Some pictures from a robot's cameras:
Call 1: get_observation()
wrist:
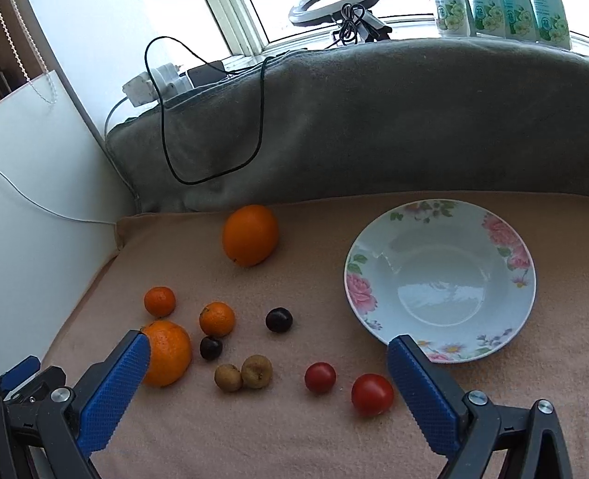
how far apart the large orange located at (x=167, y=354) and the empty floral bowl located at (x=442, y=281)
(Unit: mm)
about 263mm
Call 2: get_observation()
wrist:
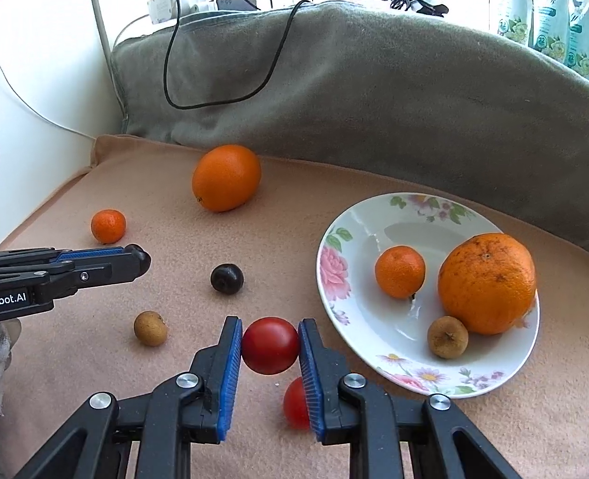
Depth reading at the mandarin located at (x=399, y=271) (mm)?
about 182mm
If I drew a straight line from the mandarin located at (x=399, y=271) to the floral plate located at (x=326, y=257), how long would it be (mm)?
about 51mm
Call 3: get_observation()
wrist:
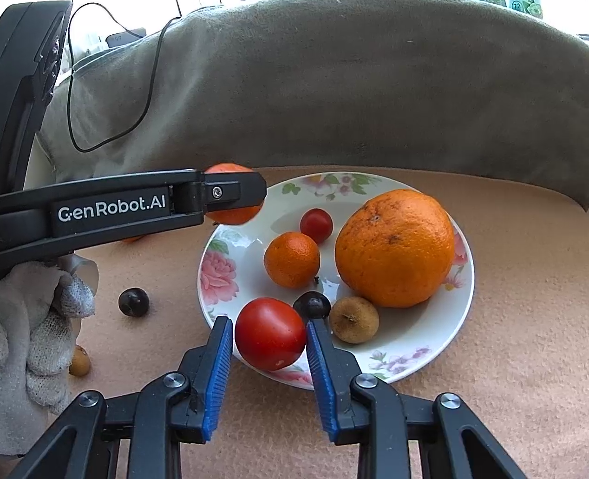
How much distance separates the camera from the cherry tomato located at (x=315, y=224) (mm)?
about 210mm
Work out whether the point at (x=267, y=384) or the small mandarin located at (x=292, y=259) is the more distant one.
the small mandarin located at (x=292, y=259)
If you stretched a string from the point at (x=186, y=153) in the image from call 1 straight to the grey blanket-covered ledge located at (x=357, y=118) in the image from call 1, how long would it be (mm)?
about 239mm
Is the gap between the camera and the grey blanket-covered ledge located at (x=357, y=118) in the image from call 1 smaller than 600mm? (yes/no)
yes
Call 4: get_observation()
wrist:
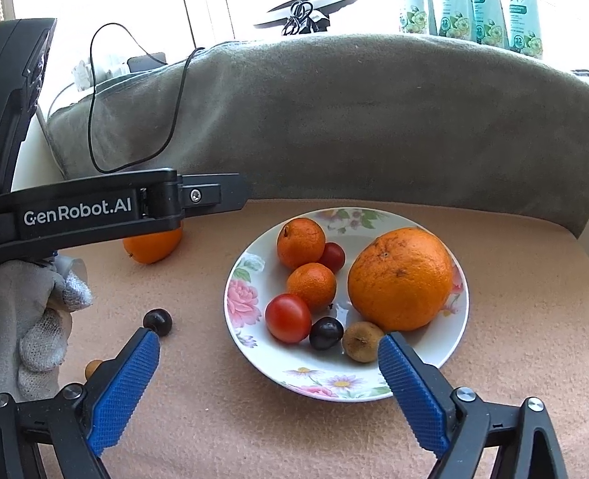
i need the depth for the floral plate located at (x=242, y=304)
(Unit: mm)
about 200mm
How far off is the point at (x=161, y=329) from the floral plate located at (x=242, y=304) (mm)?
about 74mm
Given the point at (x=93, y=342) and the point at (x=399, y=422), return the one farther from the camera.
the point at (x=93, y=342)
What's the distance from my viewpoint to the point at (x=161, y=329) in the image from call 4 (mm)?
about 206mm
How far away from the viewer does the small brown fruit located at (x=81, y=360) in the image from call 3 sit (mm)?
about 152mm
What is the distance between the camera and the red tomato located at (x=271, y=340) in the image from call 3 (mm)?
about 106mm
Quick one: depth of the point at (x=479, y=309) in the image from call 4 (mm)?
about 192mm
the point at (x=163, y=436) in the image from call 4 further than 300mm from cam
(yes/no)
no
